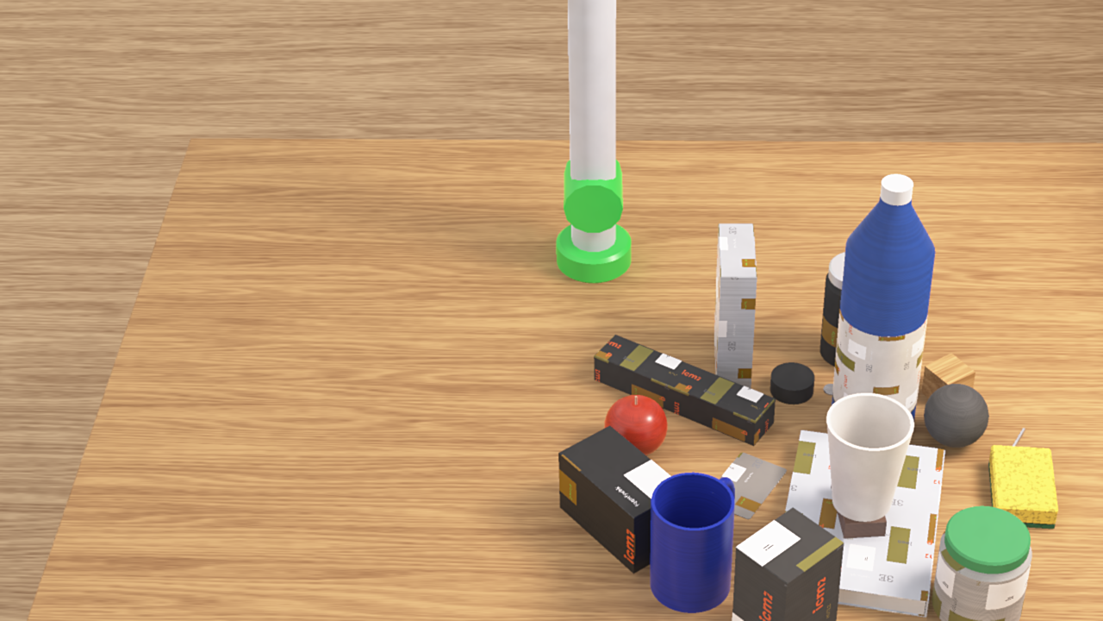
How far is the sponge near 1024,484 from where the picture was taken? No need to be exact. -> 2.0 m.
Compute the norm of the vector from the bottle near 885,300 to the mug near 694,553. No need to be exact. -> 0.3 m.
please estimate depth for the bottle near 885,300
No need to be exact. -> 1.9 m.
hey which is further back, the spot at pixel 956,562 or the cylinder near 792,383 -> The cylinder near 792,383.
Let me know the depth of the spot at pixel 813,393. No need to be exact. -> 2.1 m.
Can you tell me whether the spot at pixel 1079,188 or the spot at pixel 763,484 is closer to the camera? -> The spot at pixel 763,484.
Report the depth value at the spot at pixel 822,550. No need to be exact. -> 1.8 m.
Order the spot at pixel 907,390 and the spot at pixel 556,30 by distance to the camera: which is closest? -> The spot at pixel 907,390.
